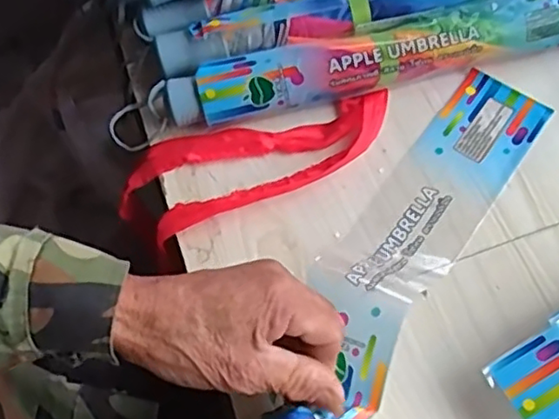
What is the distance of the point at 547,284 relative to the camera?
44.7cm

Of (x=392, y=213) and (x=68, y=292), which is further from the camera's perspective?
(x=392, y=213)

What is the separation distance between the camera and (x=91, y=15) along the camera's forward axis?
0.857 metres

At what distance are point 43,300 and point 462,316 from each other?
273 mm

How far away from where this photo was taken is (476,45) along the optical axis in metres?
0.492

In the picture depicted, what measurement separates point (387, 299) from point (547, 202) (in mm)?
161

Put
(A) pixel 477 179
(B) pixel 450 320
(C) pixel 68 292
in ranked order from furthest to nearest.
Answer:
(A) pixel 477 179 → (B) pixel 450 320 → (C) pixel 68 292

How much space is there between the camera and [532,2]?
493mm

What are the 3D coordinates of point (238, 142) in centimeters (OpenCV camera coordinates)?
(-3.2, -5.3, 50.2)

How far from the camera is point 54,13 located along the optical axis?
930 mm

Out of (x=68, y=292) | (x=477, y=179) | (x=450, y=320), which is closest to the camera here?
(x=68, y=292)

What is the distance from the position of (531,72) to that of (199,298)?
341 millimetres

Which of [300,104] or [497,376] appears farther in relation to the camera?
[300,104]

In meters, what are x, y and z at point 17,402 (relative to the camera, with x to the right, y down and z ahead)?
(-0.191, 0.141, 0.473)

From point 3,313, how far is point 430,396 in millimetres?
268

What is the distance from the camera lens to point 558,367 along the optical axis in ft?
1.281

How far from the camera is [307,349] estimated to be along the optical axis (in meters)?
0.374

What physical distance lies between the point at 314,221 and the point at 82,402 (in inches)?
8.63

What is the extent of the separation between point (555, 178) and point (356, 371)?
0.723 ft

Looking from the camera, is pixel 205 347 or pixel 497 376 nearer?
pixel 205 347

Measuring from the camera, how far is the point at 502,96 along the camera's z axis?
0.510 meters

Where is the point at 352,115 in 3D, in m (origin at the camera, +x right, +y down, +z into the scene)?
(0.059, -0.076, 0.511)

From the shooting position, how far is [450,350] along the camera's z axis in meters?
0.429
